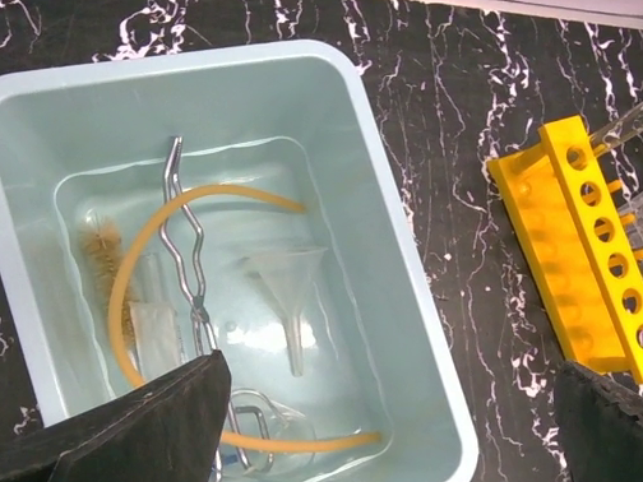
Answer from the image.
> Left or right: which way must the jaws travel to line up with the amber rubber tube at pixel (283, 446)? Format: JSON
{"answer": "left"}
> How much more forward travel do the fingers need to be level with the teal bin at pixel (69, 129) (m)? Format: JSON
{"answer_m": 0.197}
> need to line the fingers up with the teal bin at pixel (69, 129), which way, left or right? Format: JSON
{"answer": "left"}
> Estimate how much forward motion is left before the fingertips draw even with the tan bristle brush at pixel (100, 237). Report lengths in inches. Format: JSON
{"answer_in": 8.3}
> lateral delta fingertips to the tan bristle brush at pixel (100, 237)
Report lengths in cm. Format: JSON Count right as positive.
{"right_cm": -21.5}
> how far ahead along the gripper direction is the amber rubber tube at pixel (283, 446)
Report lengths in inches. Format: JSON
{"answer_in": 2.7}
